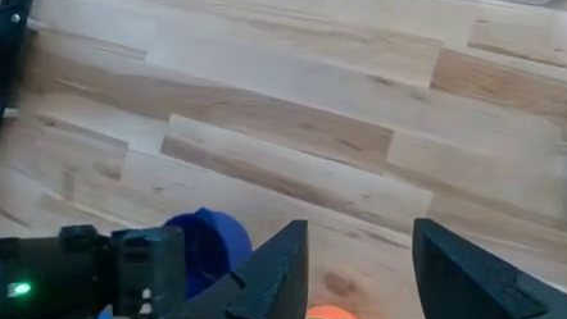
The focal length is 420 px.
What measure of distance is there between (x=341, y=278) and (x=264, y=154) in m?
0.14

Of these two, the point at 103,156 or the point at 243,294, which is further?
the point at 103,156

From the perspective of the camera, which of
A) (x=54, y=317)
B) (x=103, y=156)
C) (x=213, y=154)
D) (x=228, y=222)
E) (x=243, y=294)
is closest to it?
(x=243, y=294)

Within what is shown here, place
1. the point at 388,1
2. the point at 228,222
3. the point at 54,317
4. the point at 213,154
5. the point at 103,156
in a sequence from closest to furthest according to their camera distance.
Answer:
1. the point at 54,317
2. the point at 228,222
3. the point at 388,1
4. the point at 213,154
5. the point at 103,156

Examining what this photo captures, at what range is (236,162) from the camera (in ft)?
1.39

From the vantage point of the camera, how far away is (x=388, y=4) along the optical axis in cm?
37.9

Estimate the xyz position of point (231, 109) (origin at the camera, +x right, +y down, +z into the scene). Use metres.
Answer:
(-0.051, -0.050, 0.429)

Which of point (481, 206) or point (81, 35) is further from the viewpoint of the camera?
point (81, 35)

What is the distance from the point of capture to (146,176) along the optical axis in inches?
18.08

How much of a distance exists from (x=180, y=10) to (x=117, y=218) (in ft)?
0.77

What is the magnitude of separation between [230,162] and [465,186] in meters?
0.23

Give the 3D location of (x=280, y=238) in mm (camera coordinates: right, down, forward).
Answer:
(0, 18, 93)

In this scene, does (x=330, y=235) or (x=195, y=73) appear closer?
(x=330, y=235)

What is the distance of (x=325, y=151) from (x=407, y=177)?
8.0 cm

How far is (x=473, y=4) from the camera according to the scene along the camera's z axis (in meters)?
0.35

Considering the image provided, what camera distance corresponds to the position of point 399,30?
0.37m

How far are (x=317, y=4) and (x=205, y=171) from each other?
0.20 m

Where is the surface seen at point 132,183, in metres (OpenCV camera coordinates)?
(-0.161, 0.027, 0.465)

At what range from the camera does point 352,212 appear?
0.38m

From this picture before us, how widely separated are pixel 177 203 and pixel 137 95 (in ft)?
0.41

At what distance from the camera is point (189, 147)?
0.44m

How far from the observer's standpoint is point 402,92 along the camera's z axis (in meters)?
0.37

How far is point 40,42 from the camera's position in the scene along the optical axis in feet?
1.69
